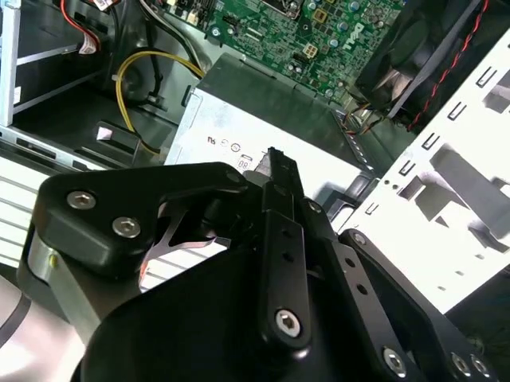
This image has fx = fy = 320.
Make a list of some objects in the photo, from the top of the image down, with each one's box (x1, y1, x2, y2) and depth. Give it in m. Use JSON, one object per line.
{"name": "green circuit board", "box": [167, 0, 404, 103], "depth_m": 0.309}
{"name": "black cooling fan", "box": [355, 0, 510, 131], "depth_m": 0.199}
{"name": "yellow cable", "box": [116, 51, 204, 154], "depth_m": 0.278}

